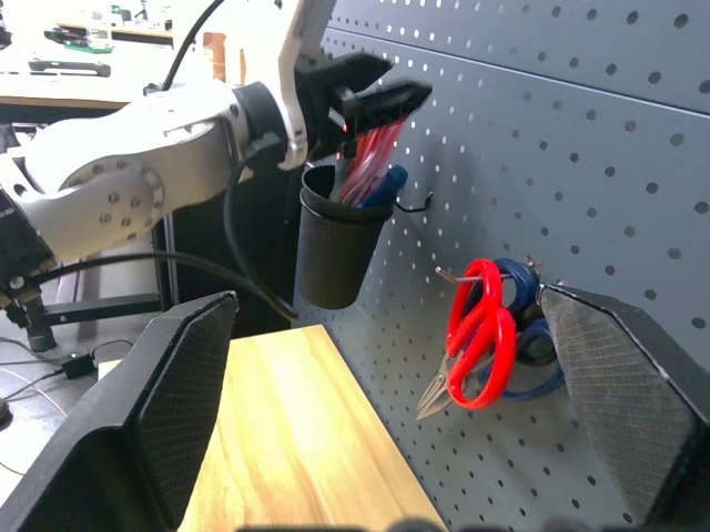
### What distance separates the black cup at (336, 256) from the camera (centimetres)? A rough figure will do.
38 centimetres

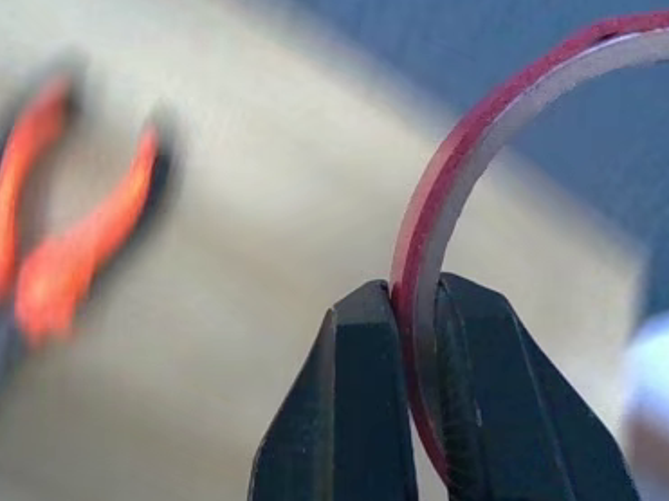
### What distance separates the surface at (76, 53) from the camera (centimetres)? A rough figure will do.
29 centimetres

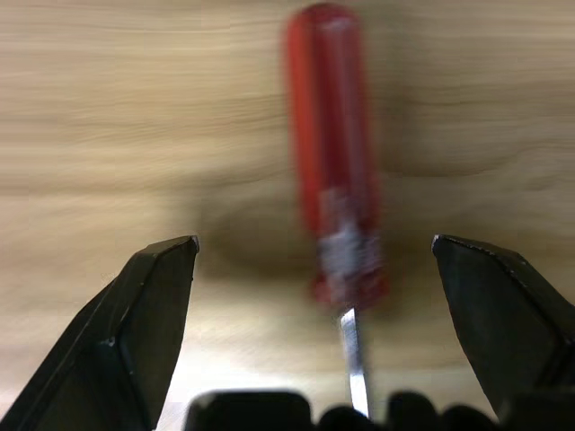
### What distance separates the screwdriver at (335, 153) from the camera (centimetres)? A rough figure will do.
10 centimetres

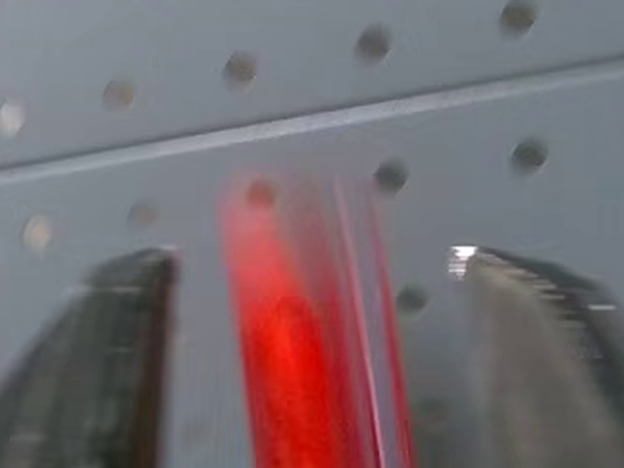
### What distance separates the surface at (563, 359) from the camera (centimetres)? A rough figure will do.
8 centimetres

